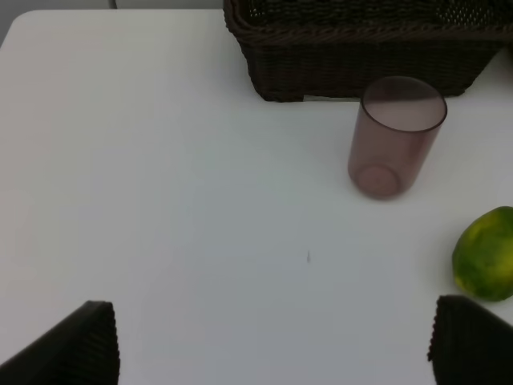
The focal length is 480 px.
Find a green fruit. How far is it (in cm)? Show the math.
Location: (485, 255)
Edges: (482, 216), (482, 299)
Span in the image = 299 - 216 = 83 px
Physical span ≈ 6.1 cm
Depth = focal length * physical span / span in the image = 480 * 6.1 / 83 = 35.3 cm
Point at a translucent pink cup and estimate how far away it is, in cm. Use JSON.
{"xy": [394, 136], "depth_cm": 37.2}
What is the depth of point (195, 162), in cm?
46.9
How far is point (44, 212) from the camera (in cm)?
42.5
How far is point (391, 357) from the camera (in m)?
0.35
